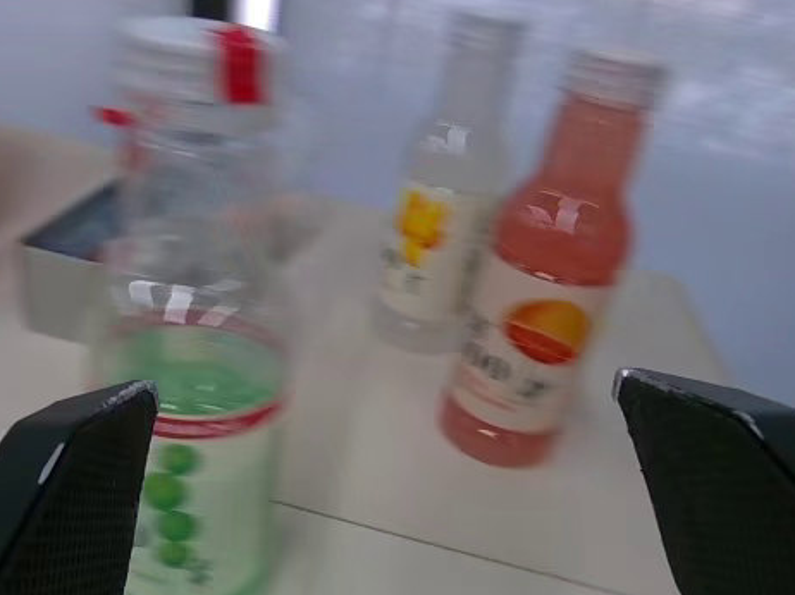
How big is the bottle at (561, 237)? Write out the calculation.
Actual span: about 19.5 cm
Opposite edges: (475, 456), (633, 58)
Span in the image = sqrt((633 - 475)^2 + (456 - 58)^2) = 428 px
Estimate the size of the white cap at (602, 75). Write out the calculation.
Actual span: about 3.8 cm
Opposite edges: (568, 69), (660, 87)
Span in the image = sqrt((660 - 568)^2 + (87 - 69)^2) = 94 px
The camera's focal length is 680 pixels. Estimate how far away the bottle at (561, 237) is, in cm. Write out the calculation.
Distance = focal length * actual span / span in the image = 680 * 19.5 / 428 = 31.0 cm
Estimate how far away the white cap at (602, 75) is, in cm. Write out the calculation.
Distance = focal length * actual span / span in the image = 680 * 3.8 / 94 = 27.5 cm
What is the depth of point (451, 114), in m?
0.370
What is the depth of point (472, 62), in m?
0.358
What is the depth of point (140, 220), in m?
0.173
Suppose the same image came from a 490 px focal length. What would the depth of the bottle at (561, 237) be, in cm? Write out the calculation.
Distance = focal length * actual span / span in the image = 490 * 19.5 / 428 = 22.3 cm
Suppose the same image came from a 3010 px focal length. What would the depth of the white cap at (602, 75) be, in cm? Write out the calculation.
Distance = focal length * actual span / span in the image = 3010 * 3.8 / 94 = 121.7 cm
